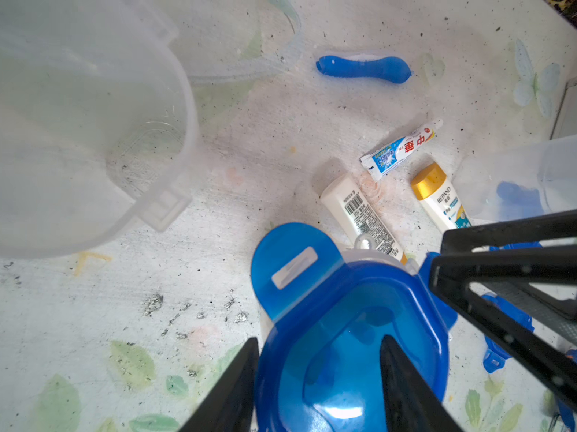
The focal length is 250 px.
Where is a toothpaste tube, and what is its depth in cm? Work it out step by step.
Position in the image: (385, 159)
Opposite edges: (368, 170), (428, 123)
Span in pixels = √((428 - 368)² + (170 - 123)²) = 76 px
Real span ≈ 8.3 cm
Distance = focal length × real span / span in pixels = 250 × 8.3 / 76 = 27.3 cm
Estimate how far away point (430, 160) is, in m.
0.285
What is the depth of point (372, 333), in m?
0.107
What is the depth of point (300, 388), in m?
0.095
